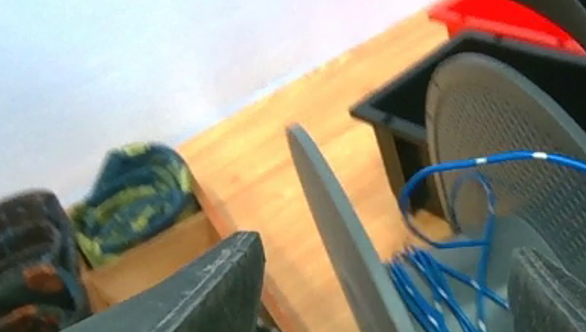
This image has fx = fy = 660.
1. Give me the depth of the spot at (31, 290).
Looks like 40.7 cm.
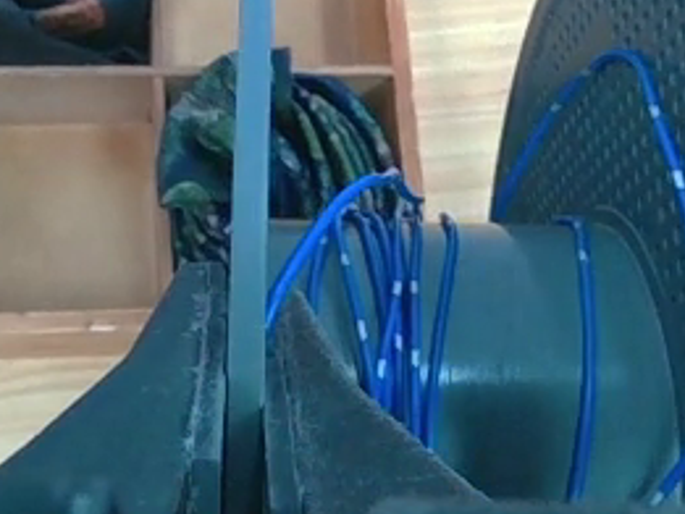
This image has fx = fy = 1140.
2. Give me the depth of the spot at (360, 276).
Looks like 16.9 cm.
